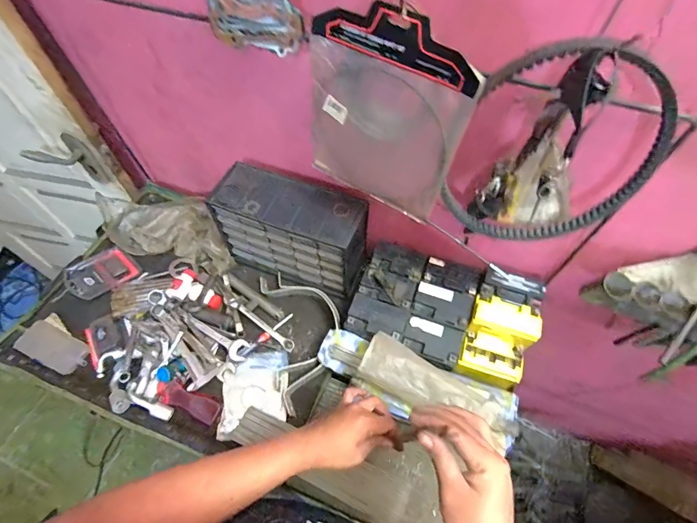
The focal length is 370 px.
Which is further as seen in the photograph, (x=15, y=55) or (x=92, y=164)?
(x=92, y=164)

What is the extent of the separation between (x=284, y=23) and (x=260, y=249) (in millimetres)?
446

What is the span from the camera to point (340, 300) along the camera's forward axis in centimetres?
81.8

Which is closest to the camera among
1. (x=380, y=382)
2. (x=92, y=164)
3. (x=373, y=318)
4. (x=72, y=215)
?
(x=380, y=382)

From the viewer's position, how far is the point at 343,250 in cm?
67.6

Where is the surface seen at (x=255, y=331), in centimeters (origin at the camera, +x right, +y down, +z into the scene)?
(-19.3, 14.4, 76.5)

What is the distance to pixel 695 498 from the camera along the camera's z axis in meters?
1.038

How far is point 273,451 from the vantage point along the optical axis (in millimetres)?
466

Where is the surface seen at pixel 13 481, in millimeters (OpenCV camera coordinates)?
(-1140, 749, 1261)

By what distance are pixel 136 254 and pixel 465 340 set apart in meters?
0.776

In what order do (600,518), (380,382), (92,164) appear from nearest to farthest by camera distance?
(380,382) → (92,164) → (600,518)

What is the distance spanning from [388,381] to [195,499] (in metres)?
0.326

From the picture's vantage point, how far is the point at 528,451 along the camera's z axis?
1.370m

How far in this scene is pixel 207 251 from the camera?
2.884ft

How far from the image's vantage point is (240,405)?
2.347ft

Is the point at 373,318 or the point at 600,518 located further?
the point at 600,518

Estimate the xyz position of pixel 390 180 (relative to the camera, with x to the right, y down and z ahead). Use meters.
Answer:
(0.063, -0.122, 0.562)

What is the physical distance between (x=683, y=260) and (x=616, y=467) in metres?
1.072

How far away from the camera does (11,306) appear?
65.14 inches

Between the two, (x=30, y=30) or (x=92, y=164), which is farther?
(x=92, y=164)

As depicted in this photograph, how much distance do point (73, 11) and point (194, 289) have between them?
0.526 m

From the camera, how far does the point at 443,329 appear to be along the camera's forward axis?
70.7cm

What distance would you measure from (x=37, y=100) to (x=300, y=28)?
0.685 m
